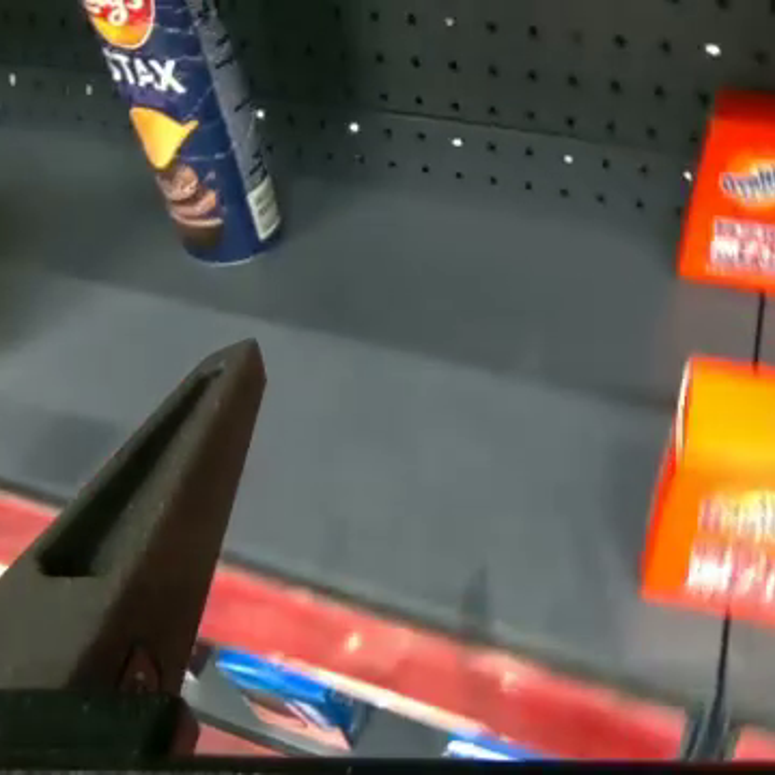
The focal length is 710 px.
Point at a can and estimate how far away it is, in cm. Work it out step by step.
Position in the image: (168, 50)
Edges: (141, 140), (249, 97)
Apparent size = sqrt((249 - 141)**2 + (140 - 97)**2) = 116 px
Physical size ~ 6.5 cm
Depth = focal length * physical size / apparent size = 710 * 6.5 / 116 = 39.8 cm
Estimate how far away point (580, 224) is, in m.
0.46
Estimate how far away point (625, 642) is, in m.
0.29
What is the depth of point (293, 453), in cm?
35.1
